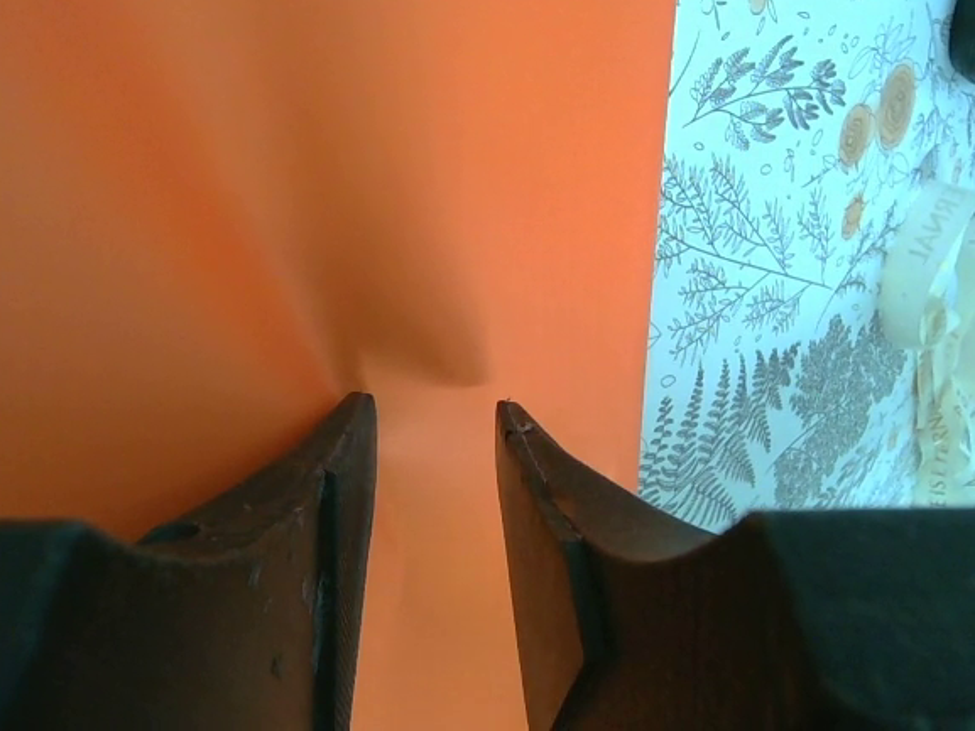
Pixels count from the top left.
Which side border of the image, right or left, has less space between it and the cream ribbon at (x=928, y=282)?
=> Right
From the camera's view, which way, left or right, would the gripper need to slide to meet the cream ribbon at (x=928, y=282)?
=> Right
